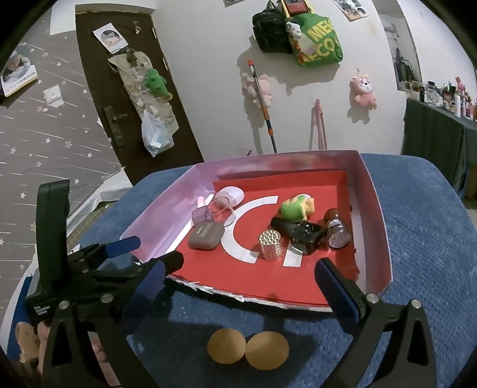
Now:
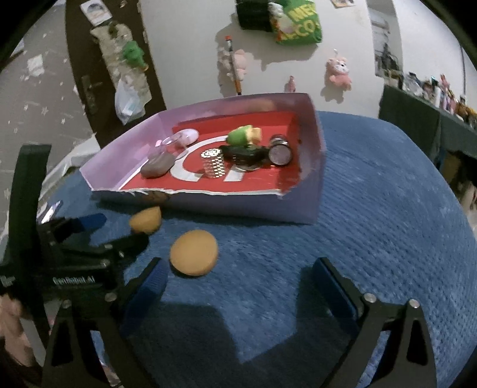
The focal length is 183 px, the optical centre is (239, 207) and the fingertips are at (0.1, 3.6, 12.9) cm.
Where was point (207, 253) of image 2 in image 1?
[279, 354]
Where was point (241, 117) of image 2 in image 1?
[286, 175]
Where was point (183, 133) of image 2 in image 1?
[228, 195]
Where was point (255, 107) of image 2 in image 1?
[302, 165]
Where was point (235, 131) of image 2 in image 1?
[289, 204]
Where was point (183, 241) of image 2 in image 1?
[255, 345]
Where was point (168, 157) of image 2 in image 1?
[218, 229]
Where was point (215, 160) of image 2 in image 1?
[274, 246]
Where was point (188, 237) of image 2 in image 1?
[261, 340]
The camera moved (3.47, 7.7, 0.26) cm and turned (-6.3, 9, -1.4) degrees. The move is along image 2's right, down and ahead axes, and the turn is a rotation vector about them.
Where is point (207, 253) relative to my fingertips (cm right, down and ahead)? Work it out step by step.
Same point in image 1: (279, 354)
Lens distortion: too large to triangulate
Depth by eye ≈ 12.6 cm
Right of the camera = (x - centre x) * depth / focal length = (207 - 239) * 12.6 / 183 = -2.2 cm
Down from the camera = (y - centre y) * depth / focal length = (253 - 207) * 12.6 / 183 = 3.2 cm
Offset = (right, down, depth) - fingertips = (-2.2, 3.2, 12.6) - (0.1, 3.6, 12.9) = (-2.3, -0.4, -0.3) cm
Between the fingers? maybe
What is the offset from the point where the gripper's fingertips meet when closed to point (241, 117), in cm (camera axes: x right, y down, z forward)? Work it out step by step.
Same point in image 1: (286, 175)
Lens distortion: too large to triangulate
Depth by eye ≈ 30.2 cm
Right of the camera ≈ 0.4 cm
Down from the camera ≈ -16.2 cm
Offset = (right, down, depth) - fingertips = (0.4, -16.2, 30.2) - (0.1, 3.6, 12.9) = (0.3, -19.8, 17.3) cm
Between the fingers? no
